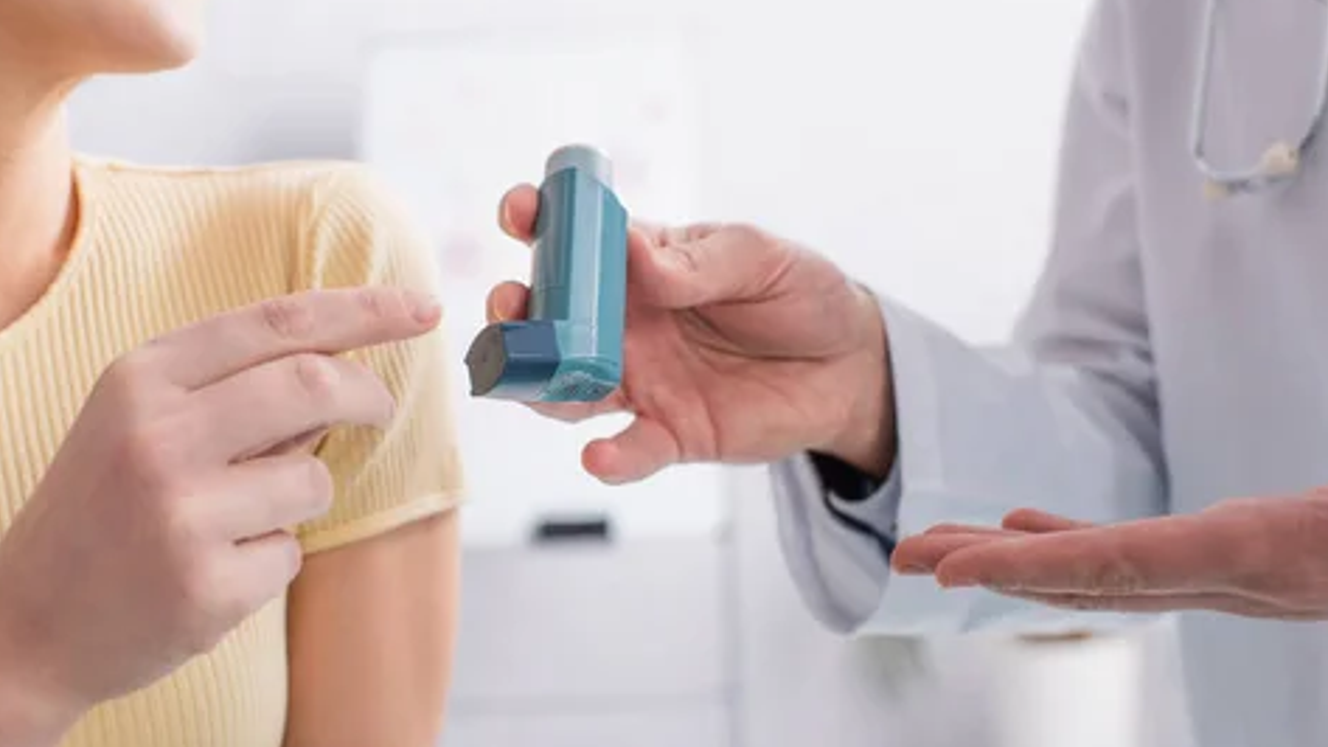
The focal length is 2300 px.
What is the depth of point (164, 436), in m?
0.681
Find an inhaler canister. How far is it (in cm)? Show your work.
Position in the image: (565, 293)
Edge pixels: (537, 400), (599, 153)
Size in pixels = sqrt((599 - 537)^2 + (400 - 153)^2) = 255 px
Real size: about 8.6 cm
Depth = focal length * real size / size in pixels = 2300 * 8.6 / 255 = 77.6 cm
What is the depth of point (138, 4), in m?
0.835
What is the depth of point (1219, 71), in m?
0.963
